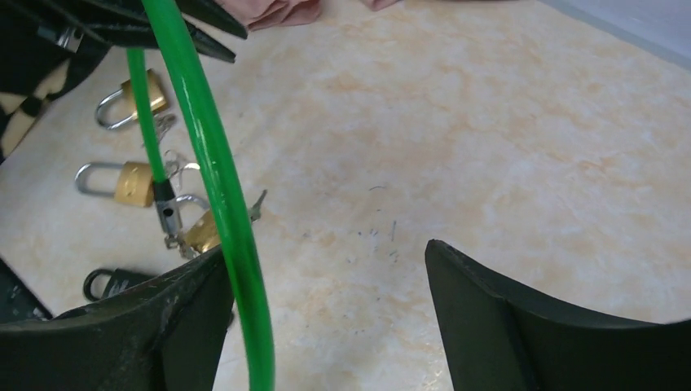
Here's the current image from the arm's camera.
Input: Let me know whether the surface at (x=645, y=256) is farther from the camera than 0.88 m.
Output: Nope
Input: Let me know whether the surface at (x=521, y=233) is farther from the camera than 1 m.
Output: Nope
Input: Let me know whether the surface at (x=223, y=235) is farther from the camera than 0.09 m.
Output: Yep
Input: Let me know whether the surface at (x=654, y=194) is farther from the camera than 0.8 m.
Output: Nope
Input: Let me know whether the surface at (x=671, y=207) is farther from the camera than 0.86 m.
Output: Nope
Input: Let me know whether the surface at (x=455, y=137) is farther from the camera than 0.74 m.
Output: Nope
